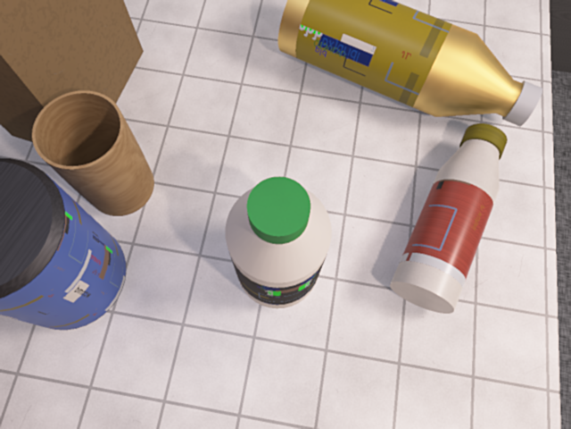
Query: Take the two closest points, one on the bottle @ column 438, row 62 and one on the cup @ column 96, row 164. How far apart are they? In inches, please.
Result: 5.2 in
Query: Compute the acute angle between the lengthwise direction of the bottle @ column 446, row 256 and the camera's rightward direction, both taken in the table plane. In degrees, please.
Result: 63 degrees
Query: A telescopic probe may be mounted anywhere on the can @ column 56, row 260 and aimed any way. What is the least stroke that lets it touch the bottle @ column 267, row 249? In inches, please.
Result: 3.0 in
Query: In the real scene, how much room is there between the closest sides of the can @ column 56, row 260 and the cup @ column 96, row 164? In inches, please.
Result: 0.4 in
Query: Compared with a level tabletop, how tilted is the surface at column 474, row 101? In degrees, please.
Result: 71 degrees
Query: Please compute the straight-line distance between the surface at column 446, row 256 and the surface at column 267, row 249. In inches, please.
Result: 4.9 in
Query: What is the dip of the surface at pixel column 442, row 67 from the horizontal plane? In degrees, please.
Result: 37 degrees
